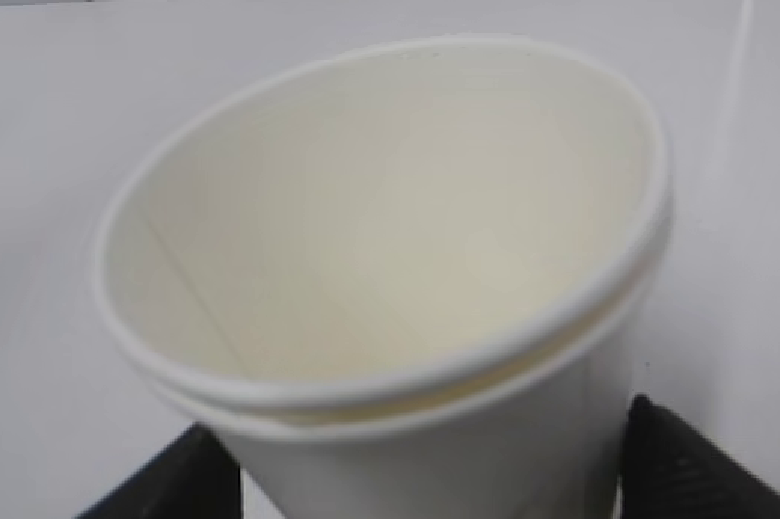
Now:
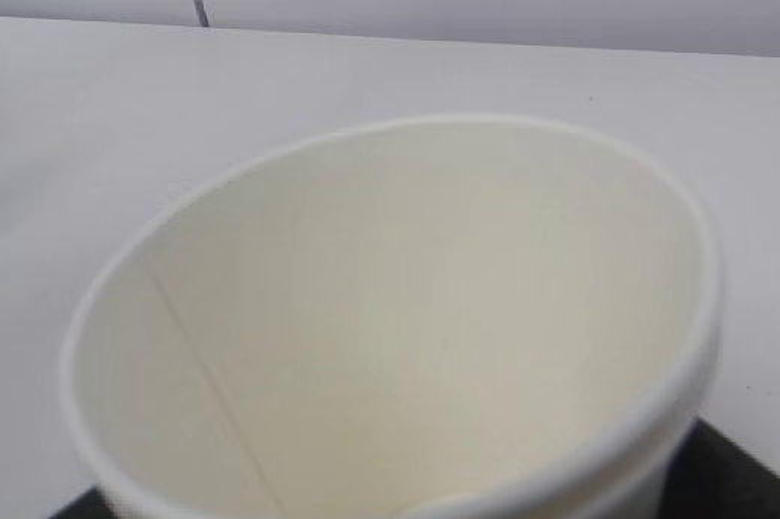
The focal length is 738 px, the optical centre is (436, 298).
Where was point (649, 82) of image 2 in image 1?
[520, 10]
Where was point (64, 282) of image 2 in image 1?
out of view
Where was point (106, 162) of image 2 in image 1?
[8, 140]
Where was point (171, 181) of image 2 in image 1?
[76, 150]
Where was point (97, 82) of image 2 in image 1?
out of view
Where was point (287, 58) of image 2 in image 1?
[176, 23]
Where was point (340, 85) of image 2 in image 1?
[231, 43]
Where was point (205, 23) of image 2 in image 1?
out of view
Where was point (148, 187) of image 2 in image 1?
[54, 158]
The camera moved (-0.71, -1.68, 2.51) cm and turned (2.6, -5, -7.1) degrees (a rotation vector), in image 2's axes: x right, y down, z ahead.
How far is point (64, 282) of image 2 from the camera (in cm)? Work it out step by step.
Match in image 1: out of view, so can't triangulate
Depth ≈ 26.1 cm
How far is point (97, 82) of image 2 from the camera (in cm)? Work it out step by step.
Match in image 1: out of view, so can't triangulate
Depth ≈ 42.8 cm
